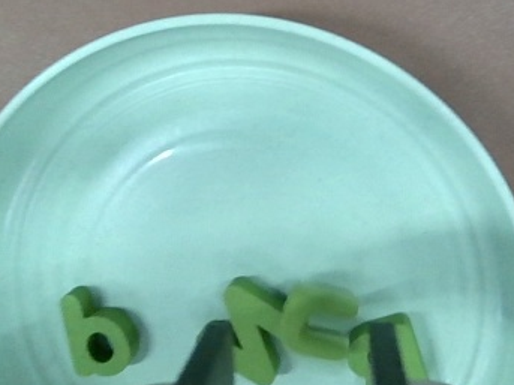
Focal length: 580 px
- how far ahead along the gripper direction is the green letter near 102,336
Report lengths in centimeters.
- About 5.0cm.
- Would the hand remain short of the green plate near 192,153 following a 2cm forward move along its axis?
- Yes.
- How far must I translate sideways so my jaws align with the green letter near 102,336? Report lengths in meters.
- Left 0.076m.
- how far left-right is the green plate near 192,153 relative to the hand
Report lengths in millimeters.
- Left 39mm.
